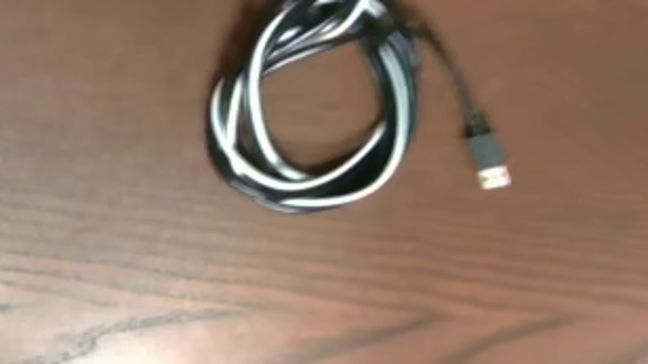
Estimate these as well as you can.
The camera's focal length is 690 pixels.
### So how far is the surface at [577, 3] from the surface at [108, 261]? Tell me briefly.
Taking depth into account, the surface at [577, 3] and the surface at [108, 261] are 28.0 cm apart.

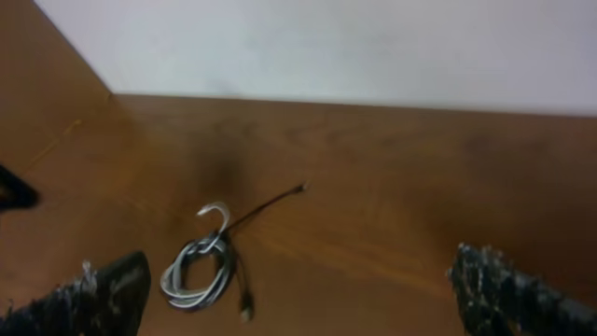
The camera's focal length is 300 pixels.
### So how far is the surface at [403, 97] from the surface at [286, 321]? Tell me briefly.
Taking depth into account, the surface at [403, 97] and the surface at [286, 321] are 43.9 cm apart.

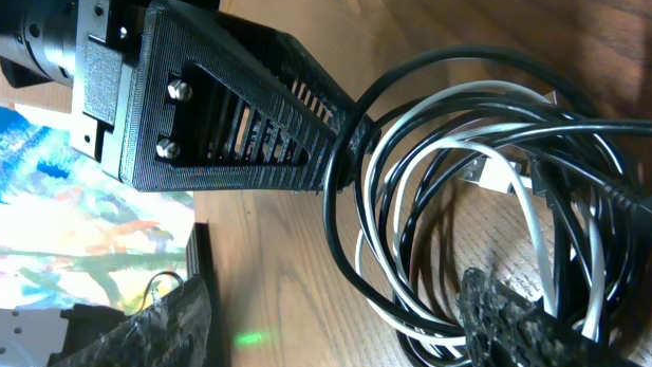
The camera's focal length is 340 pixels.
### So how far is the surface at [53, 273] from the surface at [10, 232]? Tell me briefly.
Taking depth into account, the surface at [53, 273] and the surface at [10, 232] are 18.6 cm apart.

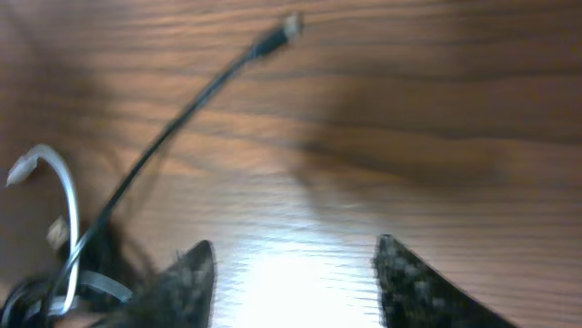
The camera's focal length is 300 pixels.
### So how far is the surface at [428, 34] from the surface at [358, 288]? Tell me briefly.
Taking depth into account, the surface at [428, 34] and the surface at [358, 288] are 12.5 cm apart.

